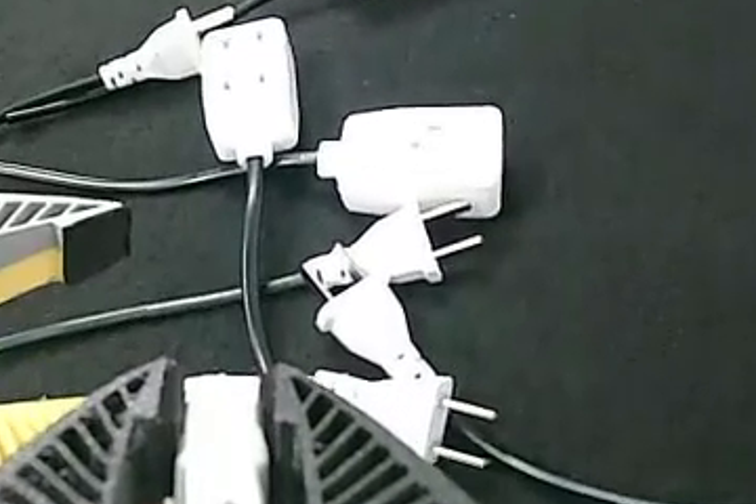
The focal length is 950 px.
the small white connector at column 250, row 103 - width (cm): 3.1
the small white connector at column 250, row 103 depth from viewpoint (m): 0.300
